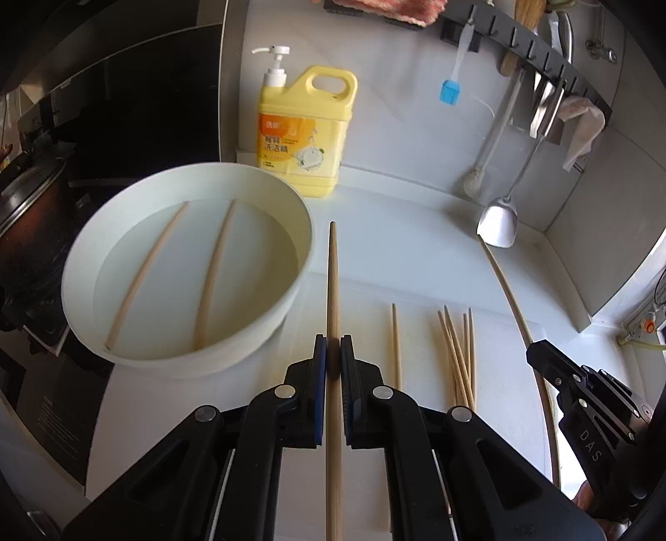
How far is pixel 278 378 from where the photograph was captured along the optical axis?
211mm

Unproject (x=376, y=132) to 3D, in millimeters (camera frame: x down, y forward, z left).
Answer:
(-258, 395, -76)

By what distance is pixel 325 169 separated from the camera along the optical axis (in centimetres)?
37.4

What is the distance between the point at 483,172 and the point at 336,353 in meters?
0.475

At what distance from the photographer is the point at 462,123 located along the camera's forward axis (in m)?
0.353

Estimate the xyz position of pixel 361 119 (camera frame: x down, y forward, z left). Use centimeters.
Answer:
(-27.6, 37.8, -5.0)

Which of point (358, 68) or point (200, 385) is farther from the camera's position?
point (358, 68)

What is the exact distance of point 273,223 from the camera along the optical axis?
0.321 m

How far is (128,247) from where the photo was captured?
251 mm

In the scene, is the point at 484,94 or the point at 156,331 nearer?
the point at 156,331

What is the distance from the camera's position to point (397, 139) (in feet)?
1.307

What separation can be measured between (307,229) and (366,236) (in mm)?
137

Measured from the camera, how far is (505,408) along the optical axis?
215mm

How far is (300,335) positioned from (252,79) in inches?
16.58

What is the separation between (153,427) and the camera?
158 millimetres

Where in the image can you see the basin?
(84,267)

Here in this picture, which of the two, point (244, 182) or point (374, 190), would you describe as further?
point (374, 190)

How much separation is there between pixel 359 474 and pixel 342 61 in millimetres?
529
